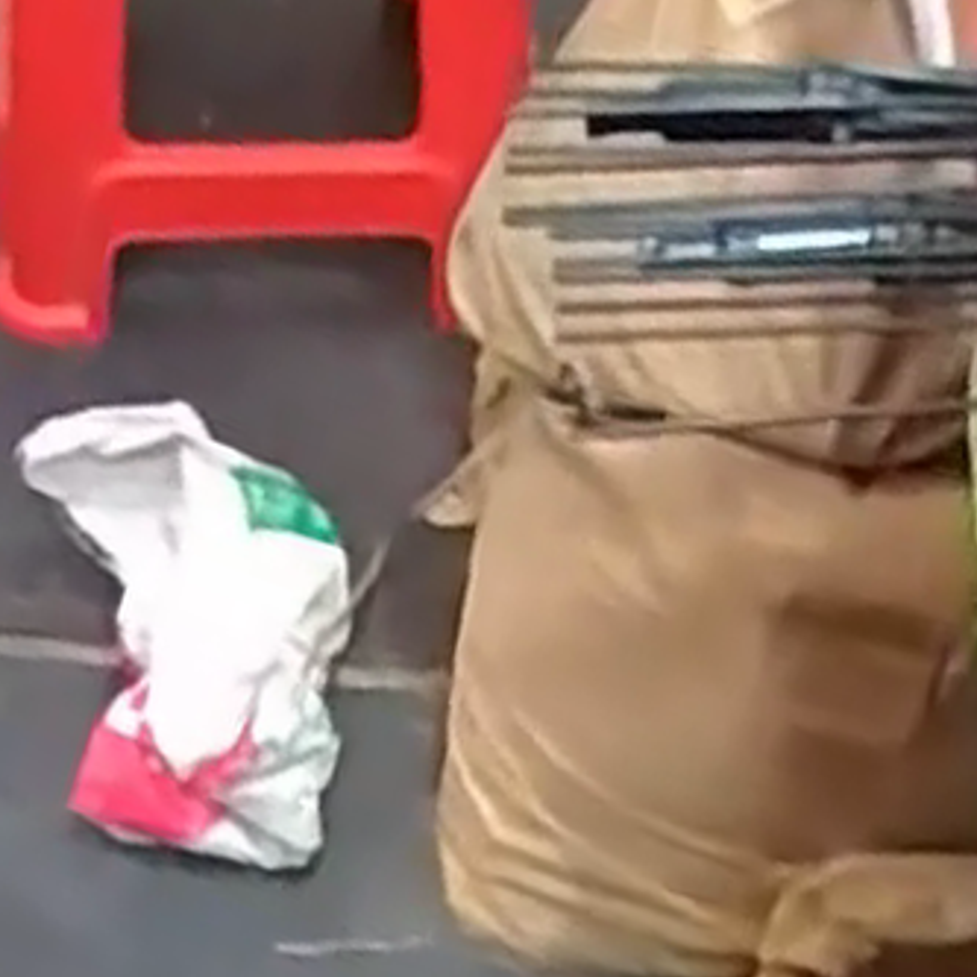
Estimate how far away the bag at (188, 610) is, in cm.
130.2
